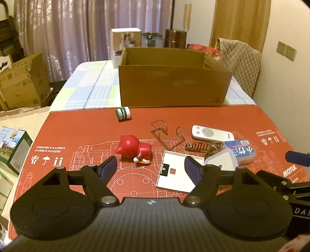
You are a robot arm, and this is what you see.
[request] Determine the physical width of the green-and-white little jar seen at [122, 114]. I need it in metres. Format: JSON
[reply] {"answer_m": 0.036}
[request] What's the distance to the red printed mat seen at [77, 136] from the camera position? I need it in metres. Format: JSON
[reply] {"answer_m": 0.323}
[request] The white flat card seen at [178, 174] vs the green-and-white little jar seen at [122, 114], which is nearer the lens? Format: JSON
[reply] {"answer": "white flat card"}
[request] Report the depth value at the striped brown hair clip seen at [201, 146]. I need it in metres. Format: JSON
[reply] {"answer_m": 0.318}
